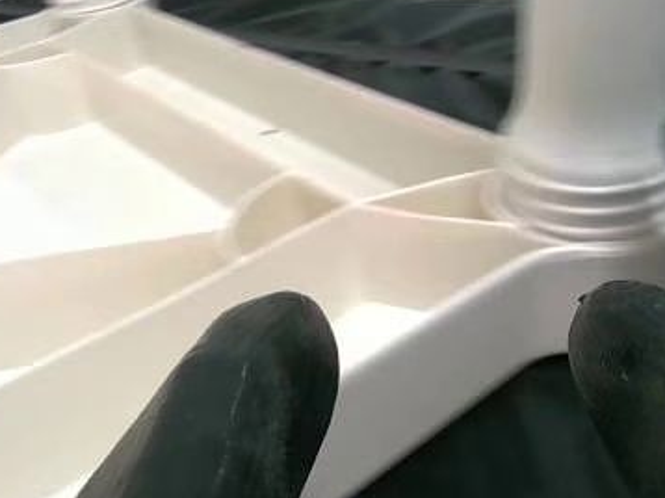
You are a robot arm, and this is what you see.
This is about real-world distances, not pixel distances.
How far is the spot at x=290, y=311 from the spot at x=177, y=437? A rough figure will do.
30 mm
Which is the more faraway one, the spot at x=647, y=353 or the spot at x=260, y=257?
The farther one is the spot at x=260, y=257.
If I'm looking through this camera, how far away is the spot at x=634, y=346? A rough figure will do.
About 79 mm.
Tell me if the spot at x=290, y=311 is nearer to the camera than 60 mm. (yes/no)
No
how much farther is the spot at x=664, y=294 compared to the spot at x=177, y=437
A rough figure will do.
20 mm farther.
